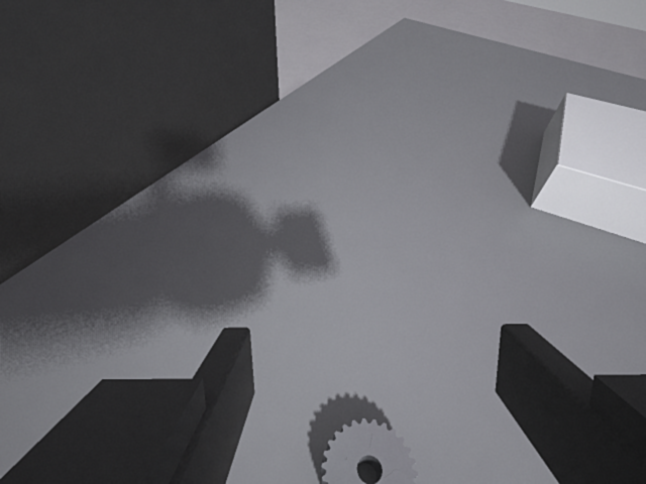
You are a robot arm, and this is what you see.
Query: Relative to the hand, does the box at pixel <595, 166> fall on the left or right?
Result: Right.
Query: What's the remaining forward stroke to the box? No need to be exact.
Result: 0.20 metres.
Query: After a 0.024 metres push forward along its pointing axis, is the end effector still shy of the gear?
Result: Yes.
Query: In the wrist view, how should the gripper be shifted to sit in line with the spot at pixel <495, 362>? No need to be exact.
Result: 0.08 metres to the right, 0.07 metres down.
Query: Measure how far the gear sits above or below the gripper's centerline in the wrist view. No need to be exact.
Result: 0.08 metres down.
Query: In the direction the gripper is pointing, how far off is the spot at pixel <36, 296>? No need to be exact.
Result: 0.13 metres.
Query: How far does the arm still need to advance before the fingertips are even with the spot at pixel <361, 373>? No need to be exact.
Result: 0.10 metres.
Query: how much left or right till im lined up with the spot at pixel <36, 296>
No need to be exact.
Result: 0.19 metres to the left.
